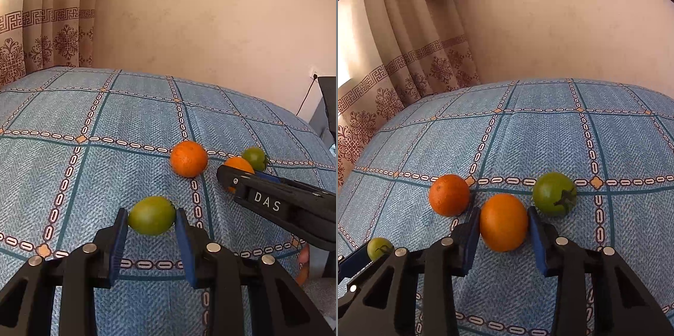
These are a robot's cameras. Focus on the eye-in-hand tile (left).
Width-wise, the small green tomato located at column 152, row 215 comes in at 3.1 cm.
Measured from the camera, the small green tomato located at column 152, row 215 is 11.3 cm away.
